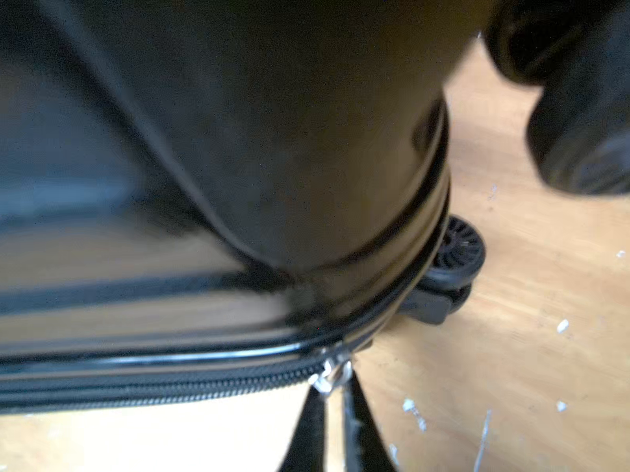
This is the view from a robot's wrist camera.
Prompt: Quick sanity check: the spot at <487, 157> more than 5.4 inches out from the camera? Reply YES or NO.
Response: YES

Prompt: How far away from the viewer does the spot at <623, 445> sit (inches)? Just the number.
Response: 5.4

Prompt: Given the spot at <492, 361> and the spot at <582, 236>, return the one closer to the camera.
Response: spot at <492, 361>

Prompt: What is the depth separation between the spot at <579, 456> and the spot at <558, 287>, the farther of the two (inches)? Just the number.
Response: 1.7

